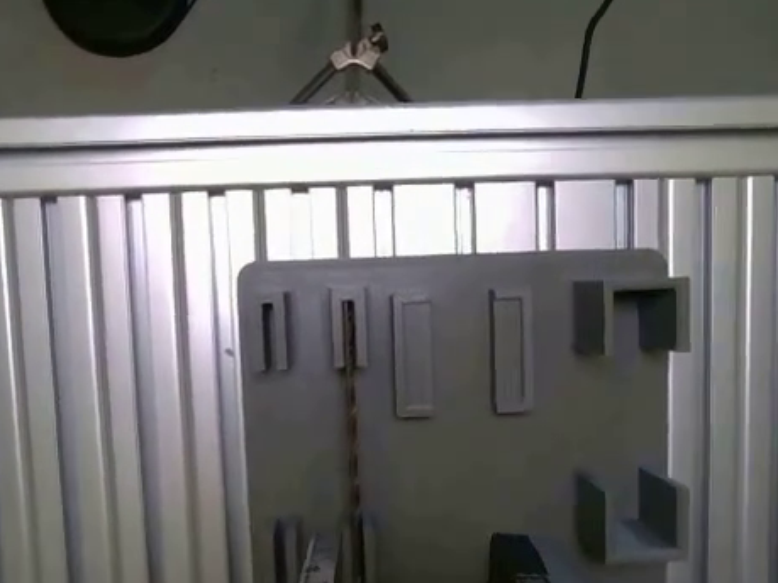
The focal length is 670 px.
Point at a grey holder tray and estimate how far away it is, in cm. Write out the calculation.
Pixel: (509, 380)
Opposite edges: (249, 479), (666, 463)
Span in pixels = sqrt((666 - 249)^2 + (479 - 463)^2) = 417 px
Physical span ≈ 20.5 cm
Depth = focal length * physical span / span in pixels = 670 * 20.5 / 417 = 32.9 cm
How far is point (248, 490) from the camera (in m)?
0.323
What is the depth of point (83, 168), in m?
0.314
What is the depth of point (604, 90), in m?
1.124
